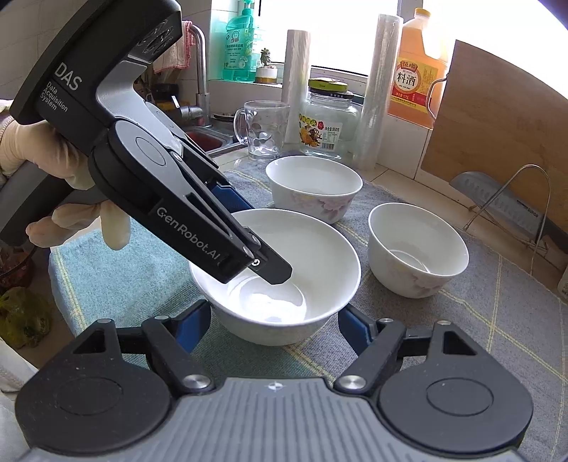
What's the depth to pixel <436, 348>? Approximately 0.069 m.
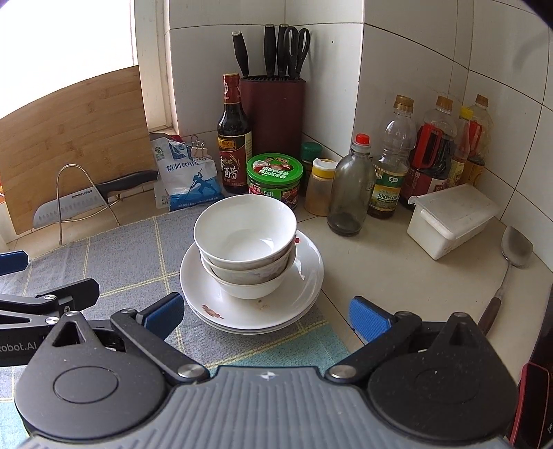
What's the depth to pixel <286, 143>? Approximately 0.512 m.
